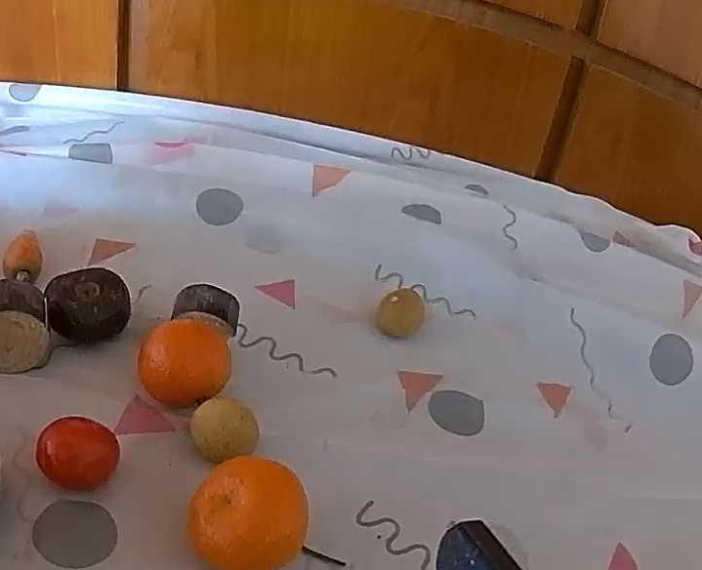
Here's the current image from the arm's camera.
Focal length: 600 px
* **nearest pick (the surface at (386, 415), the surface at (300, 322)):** The surface at (386, 415).
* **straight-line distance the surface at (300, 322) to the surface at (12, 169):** 22 cm.
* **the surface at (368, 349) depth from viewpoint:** 31 cm.
